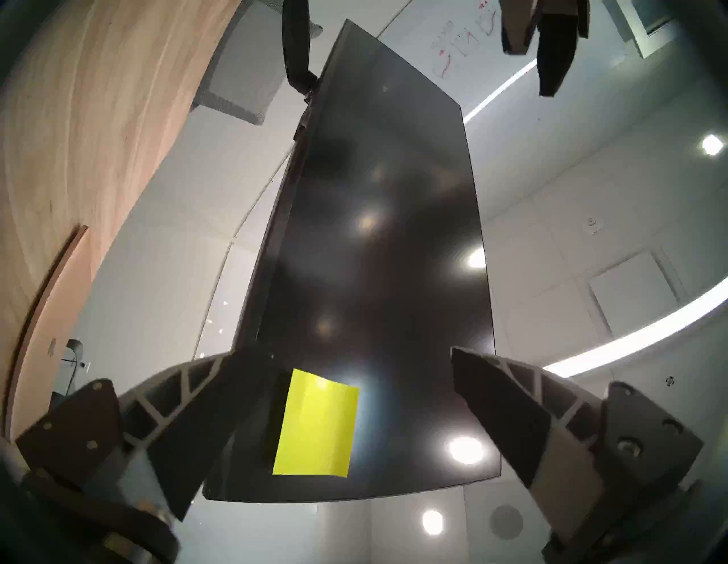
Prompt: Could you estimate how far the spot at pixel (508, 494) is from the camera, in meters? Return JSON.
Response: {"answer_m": 1.552}

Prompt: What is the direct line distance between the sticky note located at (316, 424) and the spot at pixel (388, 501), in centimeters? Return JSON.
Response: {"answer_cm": 279.3}

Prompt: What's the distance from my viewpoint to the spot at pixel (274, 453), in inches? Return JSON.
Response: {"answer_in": 7.8}

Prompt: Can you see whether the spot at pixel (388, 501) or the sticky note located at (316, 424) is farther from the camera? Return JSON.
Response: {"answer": "spot at pixel (388, 501)"}

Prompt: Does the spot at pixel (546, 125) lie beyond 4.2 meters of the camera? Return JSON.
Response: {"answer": false}

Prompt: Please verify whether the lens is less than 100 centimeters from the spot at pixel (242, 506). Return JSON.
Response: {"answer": false}

